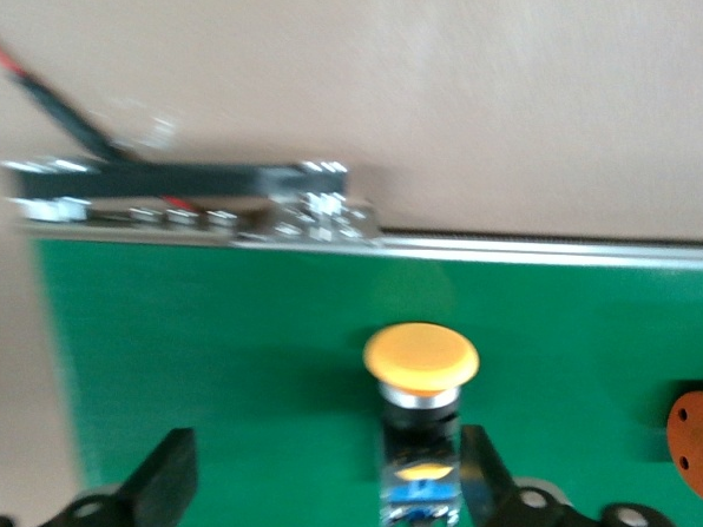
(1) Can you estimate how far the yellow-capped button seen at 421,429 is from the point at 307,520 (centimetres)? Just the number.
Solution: 8.3
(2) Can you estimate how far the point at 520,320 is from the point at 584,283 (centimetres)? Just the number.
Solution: 2.9
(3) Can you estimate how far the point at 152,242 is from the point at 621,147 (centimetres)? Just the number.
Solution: 22.5
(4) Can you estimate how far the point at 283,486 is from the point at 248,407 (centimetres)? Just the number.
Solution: 4.4
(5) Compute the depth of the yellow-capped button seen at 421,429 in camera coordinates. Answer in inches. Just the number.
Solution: 7.0
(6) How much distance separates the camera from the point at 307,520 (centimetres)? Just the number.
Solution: 21.5
